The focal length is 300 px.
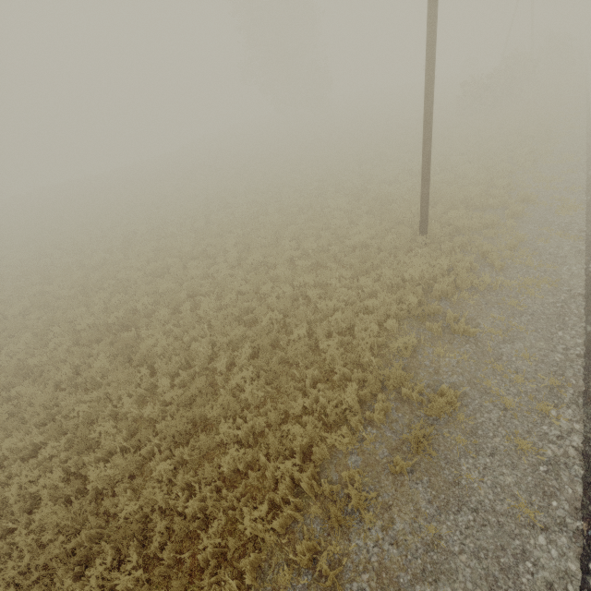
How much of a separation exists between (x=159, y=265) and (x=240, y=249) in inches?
147

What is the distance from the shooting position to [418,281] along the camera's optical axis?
916 centimetres

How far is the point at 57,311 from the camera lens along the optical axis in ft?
38.9

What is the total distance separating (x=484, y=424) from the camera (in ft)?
18.2

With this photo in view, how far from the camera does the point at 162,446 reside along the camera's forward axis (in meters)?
6.50

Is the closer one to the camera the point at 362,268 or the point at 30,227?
the point at 362,268

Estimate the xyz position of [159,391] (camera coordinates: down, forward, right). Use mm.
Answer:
(2498, 7723, -3560)

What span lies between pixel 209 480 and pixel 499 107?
31.0 m

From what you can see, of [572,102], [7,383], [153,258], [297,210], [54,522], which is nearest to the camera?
[54,522]

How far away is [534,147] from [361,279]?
48.3 feet

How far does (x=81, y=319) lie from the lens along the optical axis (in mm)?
11375

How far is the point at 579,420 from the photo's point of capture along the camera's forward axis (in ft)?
17.2

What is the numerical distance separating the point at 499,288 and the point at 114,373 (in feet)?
36.2

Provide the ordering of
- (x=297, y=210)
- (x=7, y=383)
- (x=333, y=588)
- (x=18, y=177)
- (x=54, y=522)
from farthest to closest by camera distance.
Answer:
(x=18, y=177) → (x=297, y=210) → (x=7, y=383) → (x=54, y=522) → (x=333, y=588)

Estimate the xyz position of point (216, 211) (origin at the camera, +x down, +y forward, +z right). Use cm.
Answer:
(-524, 1853, -495)

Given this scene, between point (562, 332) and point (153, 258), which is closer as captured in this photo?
point (562, 332)

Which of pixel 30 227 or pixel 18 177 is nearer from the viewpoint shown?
pixel 30 227

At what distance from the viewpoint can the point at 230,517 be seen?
5363mm

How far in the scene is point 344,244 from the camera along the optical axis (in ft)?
39.2

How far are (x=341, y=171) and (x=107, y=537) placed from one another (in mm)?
19633

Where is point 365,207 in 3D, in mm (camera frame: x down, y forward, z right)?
(-4115, 13789, 3253)

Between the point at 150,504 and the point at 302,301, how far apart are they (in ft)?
20.5
